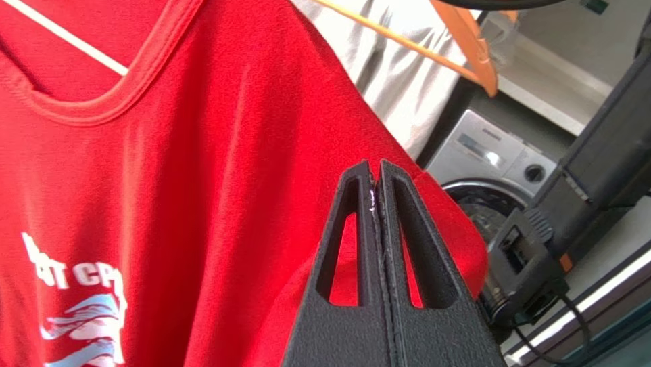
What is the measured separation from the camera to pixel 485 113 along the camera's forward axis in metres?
1.42

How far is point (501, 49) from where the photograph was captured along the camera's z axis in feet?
4.93

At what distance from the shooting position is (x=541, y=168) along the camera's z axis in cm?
138.8

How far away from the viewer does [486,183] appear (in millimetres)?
1512

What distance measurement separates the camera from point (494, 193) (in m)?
1.52

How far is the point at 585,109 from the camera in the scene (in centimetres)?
155.7

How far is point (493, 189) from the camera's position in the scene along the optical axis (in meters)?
1.51

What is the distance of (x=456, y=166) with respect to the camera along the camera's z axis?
1.54 m
